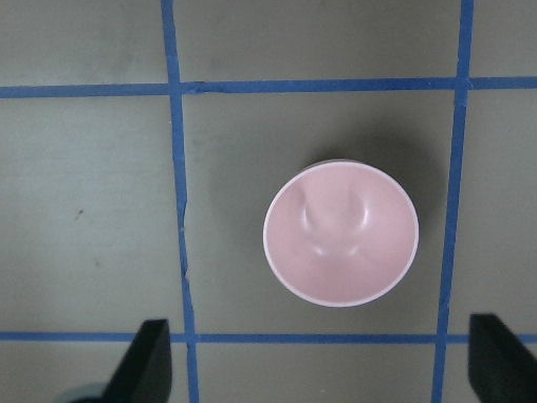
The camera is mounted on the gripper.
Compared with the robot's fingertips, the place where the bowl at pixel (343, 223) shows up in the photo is higher.
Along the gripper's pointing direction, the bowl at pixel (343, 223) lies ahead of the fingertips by 26.4 centimetres.
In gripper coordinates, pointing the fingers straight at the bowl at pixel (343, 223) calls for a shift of 4.0 centimetres right and 3.3 centimetres down.
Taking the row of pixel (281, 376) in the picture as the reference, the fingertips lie above it.
